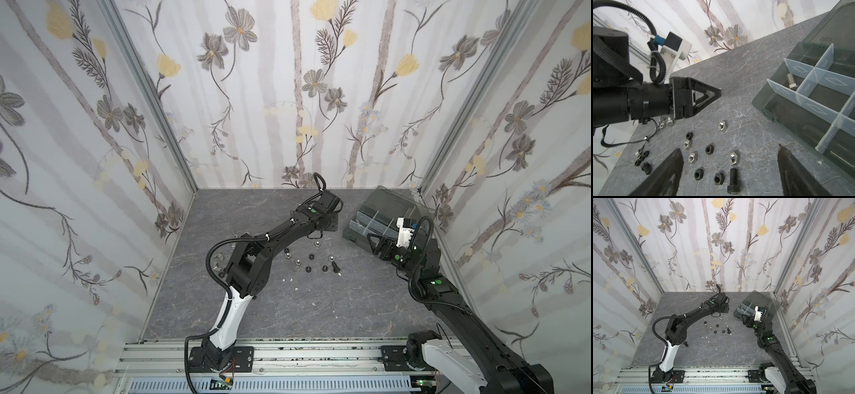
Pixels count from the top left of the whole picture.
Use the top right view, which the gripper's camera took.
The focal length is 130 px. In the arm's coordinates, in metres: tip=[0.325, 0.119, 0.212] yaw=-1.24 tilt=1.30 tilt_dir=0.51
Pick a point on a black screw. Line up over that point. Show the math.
Black screw: at (733, 181)
Spot straight below the gripper: (794, 189)
Gap right in the image ≈ -0.111 m
Gap up in the image ≈ 0.018 m
Image right, in the arm's axes = (cos(yaw), sin(yaw)) = (cos(-1.24), sin(-1.24)) = (0.325, -0.946)
Image up, in the arm's axes = (-sin(yaw), cos(yaw)) = (0.946, 0.325)
Move = gap right × image right + gap up × image up = -0.111 × (0.325, -0.946) + 0.018 × (0.946, 0.325) = (-0.019, 0.111) m
Target = tip + move = (0.325, 0.119) + (-0.019, 0.111) = (0.306, 0.230) m
Length of the move = √((-0.019)² + 0.111²) = 0.113 m
Lined up before moving (within 0.02 m)? 0.113 ≥ 0.02, so no
